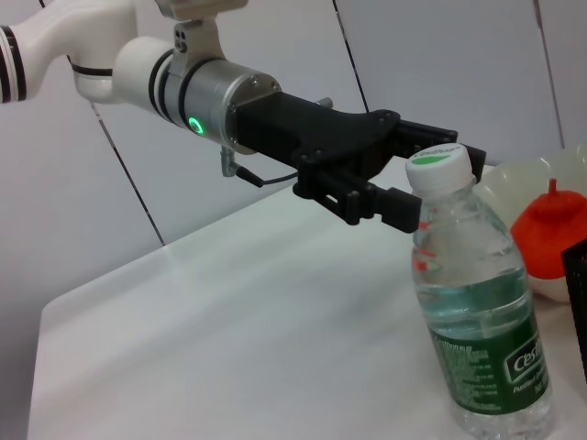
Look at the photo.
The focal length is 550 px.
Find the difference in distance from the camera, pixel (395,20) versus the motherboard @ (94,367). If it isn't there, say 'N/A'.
N/A
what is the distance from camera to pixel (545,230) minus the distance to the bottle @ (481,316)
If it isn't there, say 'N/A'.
126 mm.
